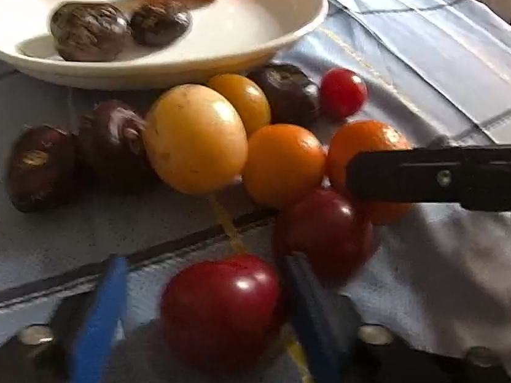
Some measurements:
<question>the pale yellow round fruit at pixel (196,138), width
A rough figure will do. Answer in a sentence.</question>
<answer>The real width of the pale yellow round fruit at pixel (196,138) is roughly 4 cm.</answer>
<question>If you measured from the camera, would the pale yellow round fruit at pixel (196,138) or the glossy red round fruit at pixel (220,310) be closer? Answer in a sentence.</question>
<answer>For the pale yellow round fruit at pixel (196,138) versus the glossy red round fruit at pixel (220,310), closer to the camera is the glossy red round fruit.</answer>
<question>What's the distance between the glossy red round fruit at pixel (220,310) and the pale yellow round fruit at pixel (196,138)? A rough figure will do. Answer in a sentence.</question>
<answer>The estimated distance from the pale yellow round fruit at pixel (196,138) to the glossy red round fruit at pixel (220,310) is 6 cm.</answer>
